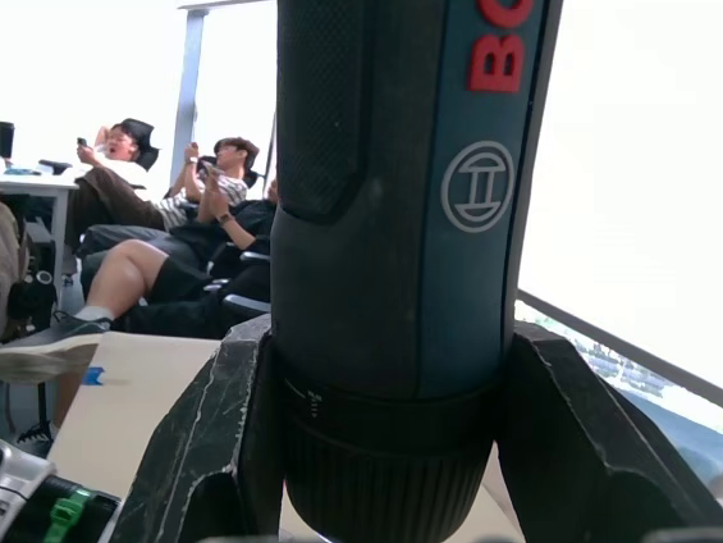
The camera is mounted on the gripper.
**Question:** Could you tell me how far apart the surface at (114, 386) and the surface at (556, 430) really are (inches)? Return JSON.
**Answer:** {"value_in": 22.5}

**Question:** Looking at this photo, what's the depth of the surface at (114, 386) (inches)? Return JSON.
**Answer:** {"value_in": 21.5}

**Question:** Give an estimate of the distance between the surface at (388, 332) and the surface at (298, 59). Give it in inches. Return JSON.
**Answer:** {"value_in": 1.4}

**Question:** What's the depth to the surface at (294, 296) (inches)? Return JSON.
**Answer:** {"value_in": 2.9}

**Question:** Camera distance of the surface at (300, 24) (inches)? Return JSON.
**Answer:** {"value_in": 2.4}

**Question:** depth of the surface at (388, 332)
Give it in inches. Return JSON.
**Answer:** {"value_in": 2.7}

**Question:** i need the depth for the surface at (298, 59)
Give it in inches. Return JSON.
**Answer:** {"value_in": 2.5}

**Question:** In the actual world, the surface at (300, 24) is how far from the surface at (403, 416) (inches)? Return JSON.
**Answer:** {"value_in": 2.1}

